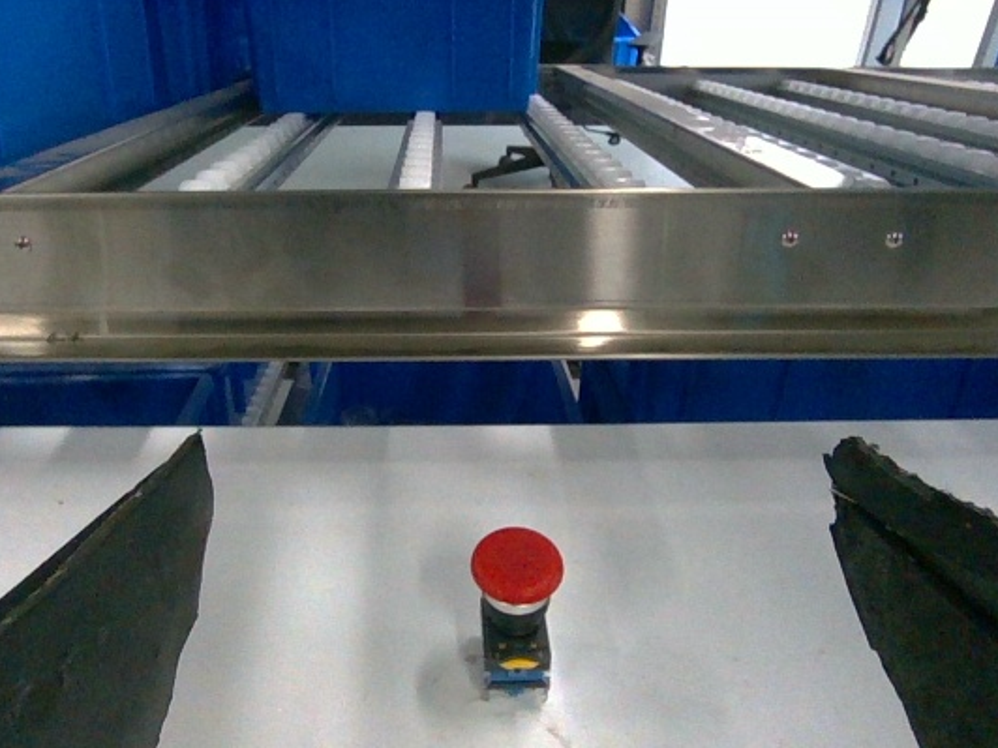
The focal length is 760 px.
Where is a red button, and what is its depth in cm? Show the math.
Position in the image: (516, 561)
Edge pixels: (471, 566), (561, 566)
Span in the image = 561 - 471 = 90 px
Actual span ≈ 3.7 cm
Depth = focal length · actual span / span in the image = 760 · 3.7 / 90 = 31.2 cm
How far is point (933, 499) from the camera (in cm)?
8.2
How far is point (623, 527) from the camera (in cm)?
42.0
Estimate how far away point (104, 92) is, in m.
0.669
